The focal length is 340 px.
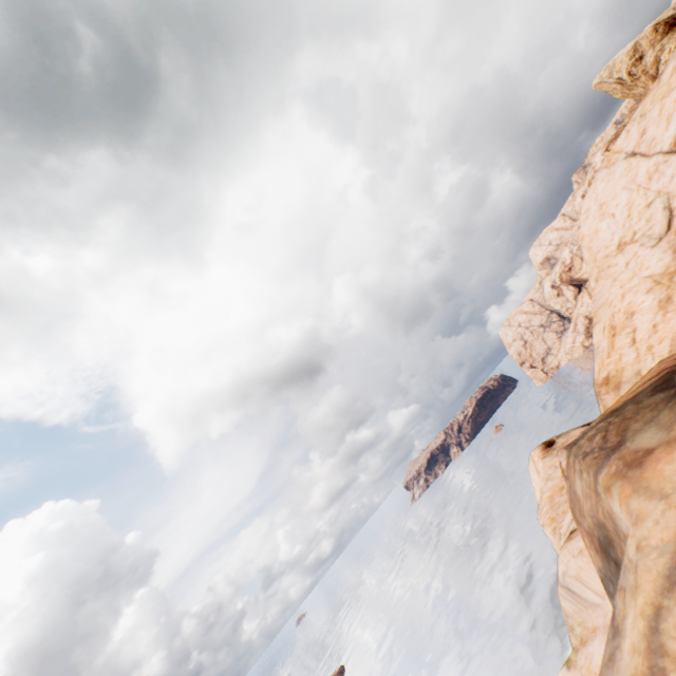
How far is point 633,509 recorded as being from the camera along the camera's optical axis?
570 cm

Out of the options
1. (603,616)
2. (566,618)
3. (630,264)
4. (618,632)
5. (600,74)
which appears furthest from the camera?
(600,74)

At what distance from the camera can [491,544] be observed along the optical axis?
73500 millimetres

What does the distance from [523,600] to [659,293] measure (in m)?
58.5

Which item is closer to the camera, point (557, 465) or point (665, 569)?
point (665, 569)

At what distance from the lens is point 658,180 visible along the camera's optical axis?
491 inches

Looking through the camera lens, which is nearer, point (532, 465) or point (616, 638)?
point (616, 638)

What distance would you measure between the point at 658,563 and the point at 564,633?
51.8m

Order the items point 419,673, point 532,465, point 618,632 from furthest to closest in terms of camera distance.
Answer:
point 419,673 → point 532,465 → point 618,632

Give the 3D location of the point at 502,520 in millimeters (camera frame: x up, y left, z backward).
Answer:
(-42081, -37933, -78062)

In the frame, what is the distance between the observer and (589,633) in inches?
427

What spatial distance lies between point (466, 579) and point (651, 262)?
82.0 meters

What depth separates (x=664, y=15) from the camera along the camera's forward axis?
209 ft

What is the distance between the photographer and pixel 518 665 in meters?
42.2

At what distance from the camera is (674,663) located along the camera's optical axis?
4.05 m

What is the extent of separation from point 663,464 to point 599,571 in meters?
3.45

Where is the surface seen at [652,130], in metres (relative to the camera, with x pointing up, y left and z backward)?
(8.10, -12.26, -13.19)

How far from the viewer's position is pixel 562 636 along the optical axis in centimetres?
3959

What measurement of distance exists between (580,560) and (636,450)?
784 centimetres

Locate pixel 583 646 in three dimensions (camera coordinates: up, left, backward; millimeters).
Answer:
(-9948, -7907, -10883)

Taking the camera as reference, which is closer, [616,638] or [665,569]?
[665,569]

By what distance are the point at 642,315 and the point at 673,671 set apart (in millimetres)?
12060

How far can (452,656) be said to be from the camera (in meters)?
55.9
